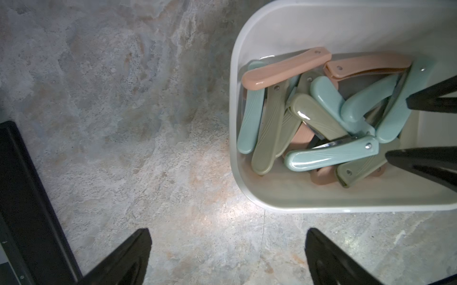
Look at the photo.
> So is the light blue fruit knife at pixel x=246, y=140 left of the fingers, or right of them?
Right
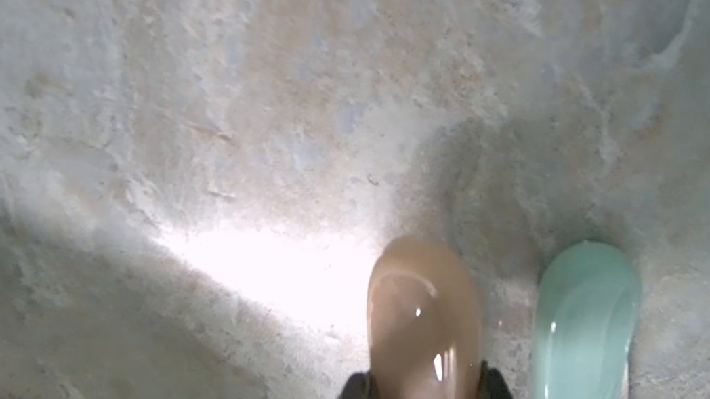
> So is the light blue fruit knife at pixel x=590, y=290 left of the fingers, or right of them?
Right
